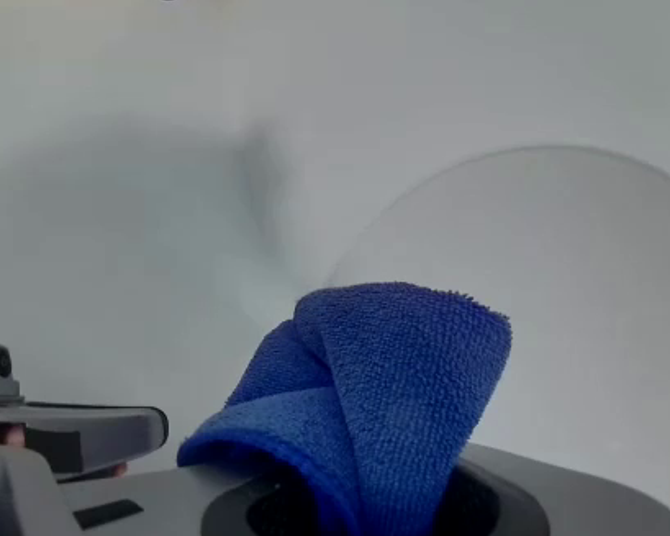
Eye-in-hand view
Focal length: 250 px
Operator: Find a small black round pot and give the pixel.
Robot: I don't see a small black round pot.
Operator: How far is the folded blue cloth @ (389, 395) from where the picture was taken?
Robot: Approx. 2.7 inches
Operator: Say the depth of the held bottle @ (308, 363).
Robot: I don't see a held bottle.
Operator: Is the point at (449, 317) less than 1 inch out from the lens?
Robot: No
